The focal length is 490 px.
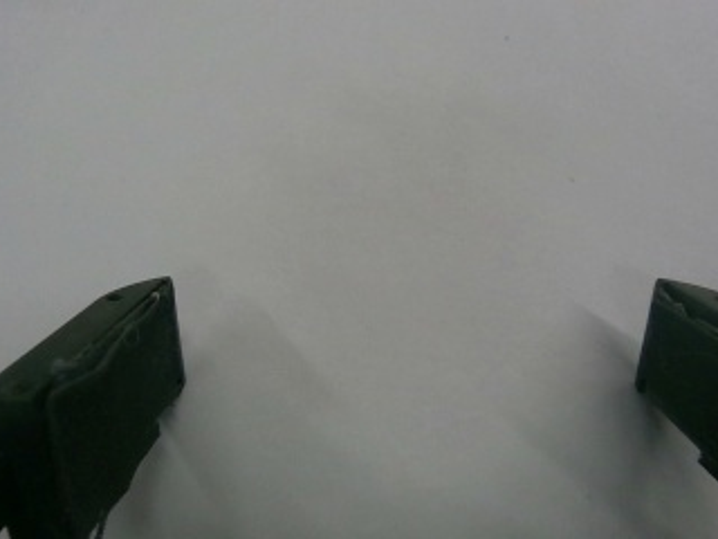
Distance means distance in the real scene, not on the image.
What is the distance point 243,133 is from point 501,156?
6.9 centimetres

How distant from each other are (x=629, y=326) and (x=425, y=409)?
1.94 inches

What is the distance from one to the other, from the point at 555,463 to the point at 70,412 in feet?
0.27

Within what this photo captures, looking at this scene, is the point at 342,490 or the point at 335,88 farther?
the point at 335,88

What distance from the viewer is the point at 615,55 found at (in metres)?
0.14

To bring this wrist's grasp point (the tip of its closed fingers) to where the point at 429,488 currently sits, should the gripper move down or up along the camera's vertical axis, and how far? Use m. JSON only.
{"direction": "down", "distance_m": 0.035}

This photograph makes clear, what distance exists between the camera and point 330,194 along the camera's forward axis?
122 millimetres

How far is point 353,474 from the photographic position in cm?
9.3

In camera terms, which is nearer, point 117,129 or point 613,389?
point 613,389

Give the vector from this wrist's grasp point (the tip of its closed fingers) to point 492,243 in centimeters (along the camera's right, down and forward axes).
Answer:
(2.1, -1.3, 0.3)

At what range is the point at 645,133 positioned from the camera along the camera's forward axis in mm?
130

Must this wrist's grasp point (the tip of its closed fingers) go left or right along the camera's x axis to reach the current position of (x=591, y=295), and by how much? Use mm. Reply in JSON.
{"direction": "right", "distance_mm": 42}

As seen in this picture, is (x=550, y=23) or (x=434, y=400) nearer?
(x=434, y=400)

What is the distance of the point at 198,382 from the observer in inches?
3.98

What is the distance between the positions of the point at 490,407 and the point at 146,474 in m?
0.07

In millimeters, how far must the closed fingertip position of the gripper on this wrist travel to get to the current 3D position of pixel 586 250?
45

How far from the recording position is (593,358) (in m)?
0.10

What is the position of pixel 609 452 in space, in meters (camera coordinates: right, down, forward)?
(0.049, 0.036, 0.094)

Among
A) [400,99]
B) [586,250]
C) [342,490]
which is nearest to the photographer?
[342,490]

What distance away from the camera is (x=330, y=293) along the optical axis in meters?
0.11

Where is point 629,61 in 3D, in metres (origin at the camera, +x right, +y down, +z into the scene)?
(0.081, -0.062, 0.144)

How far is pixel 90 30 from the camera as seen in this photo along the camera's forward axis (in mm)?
151

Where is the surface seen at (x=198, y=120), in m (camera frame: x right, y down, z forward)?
(-0.044, -0.041, 0.134)

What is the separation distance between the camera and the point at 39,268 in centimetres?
11.4

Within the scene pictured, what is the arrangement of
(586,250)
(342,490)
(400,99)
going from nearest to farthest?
(342,490)
(586,250)
(400,99)

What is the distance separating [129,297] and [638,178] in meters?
0.12

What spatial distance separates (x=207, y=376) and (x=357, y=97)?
0.09 meters
